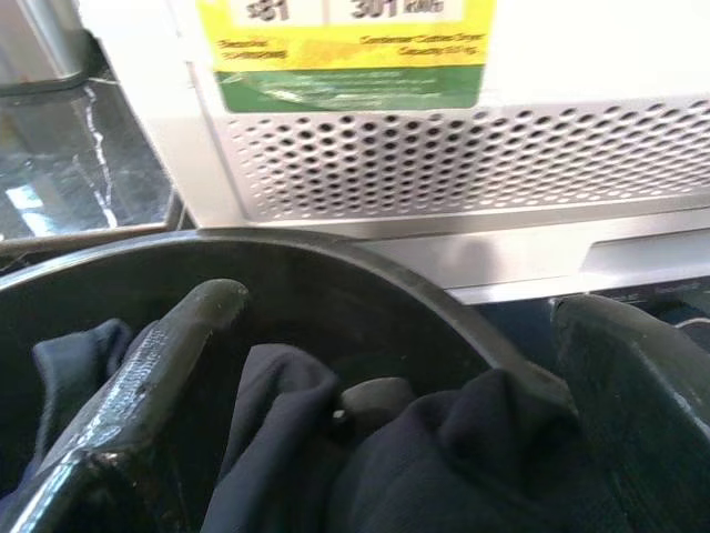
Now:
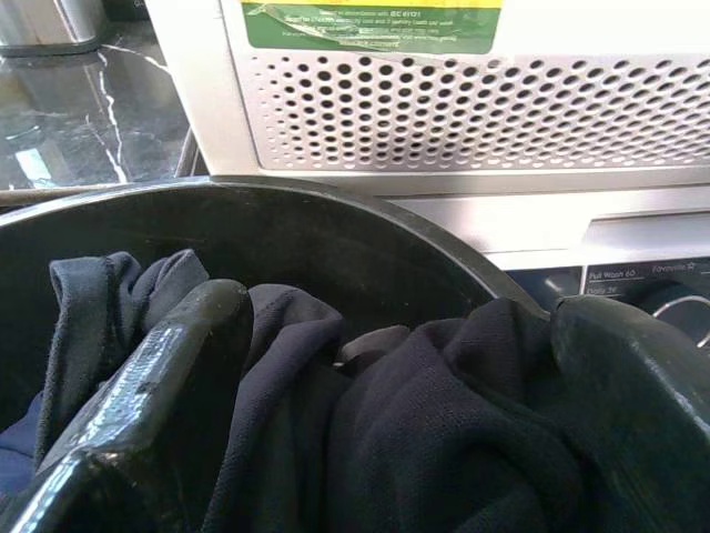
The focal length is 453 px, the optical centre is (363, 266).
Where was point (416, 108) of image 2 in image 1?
[403, 159]
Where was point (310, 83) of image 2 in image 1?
[291, 142]
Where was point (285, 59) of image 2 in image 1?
[264, 122]
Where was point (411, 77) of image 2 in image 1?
[395, 132]
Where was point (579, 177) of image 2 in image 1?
[574, 210]
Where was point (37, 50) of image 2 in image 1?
[24, 88]
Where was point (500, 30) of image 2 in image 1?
[485, 84]
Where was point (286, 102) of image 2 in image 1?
[269, 160]
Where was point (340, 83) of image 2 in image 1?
[322, 141]
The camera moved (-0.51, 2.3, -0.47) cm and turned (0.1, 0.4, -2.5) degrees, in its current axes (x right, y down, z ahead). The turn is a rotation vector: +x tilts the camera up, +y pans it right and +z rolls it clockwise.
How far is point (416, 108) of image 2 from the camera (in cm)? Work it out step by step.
Match in image 1: (403, 159)
Lens distortion: small
Without the rotation = (403, 159) rotated by (-0.1, -0.4, 2.5) degrees = (404, 162)
Disparity in y = 162 - 108 = 54 px
Pixels from centre = 162 - 266 = -104 px
Depth = (focal length * move down - pixels from centre * move ahead) / disparity = (453 * 2.3 - (-104) * (-0.47)) / 54 = (1041.9 - 48.88) / 54 = 993.02 / 54 = 18.4 cm
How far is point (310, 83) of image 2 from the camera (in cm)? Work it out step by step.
Match in image 1: (291, 142)
Lens distortion: small
Without the rotation = (291, 142) rotated by (-0.1, -0.4, 2.5) degrees = (293, 140)
Disparity in y = 140 - 83 = 57 px
Pixels from centre = 140 - 266 = -126 px
Depth = (focal length * move down - pixels from centre * move ahead) / disparity = (453 * 2.3 - (-126) * (-0.47)) / 57 = (1041.9 - 59.22) / 57 = 982.68 / 57 = 17.2 cm
